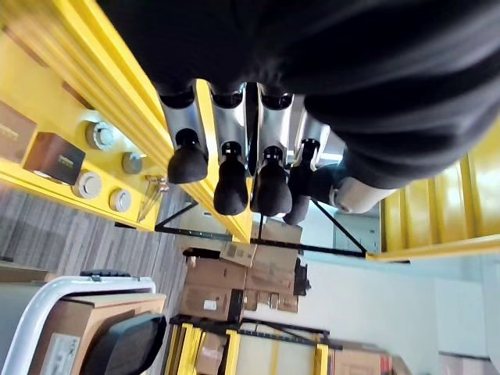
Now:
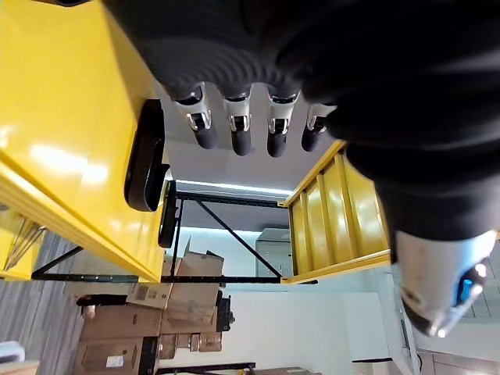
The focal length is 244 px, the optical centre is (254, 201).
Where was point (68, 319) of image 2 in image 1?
[177, 266]
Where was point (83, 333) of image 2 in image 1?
[187, 278]
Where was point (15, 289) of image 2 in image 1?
[142, 238]
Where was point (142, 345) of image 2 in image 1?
[231, 295]
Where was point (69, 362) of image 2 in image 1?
[176, 298]
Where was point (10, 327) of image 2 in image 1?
[139, 267]
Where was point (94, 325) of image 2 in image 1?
[194, 273]
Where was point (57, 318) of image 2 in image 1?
[169, 263]
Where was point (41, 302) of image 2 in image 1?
[159, 250]
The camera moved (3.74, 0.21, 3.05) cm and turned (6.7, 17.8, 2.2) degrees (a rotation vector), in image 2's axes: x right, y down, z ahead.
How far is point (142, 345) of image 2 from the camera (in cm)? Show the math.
Match in image 1: (231, 295)
Lens distortion: small
With the camera's turn undone = (231, 295) rotated by (-6.7, -17.8, -2.2) degrees = (151, 342)
Parallax in x = 151 - 142 = 9 px, too small to triangulate
Estimated depth ~ 180.1 cm
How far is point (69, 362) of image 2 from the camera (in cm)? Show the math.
Match in image 1: (176, 298)
Lens distortion: small
With the camera's turn undone = (176, 298) rotated by (-6.7, -17.8, -2.2) degrees = (77, 359)
Parallax in x = 77 - 69 = 8 px, too small to triangulate
Estimated depth ~ 163.5 cm
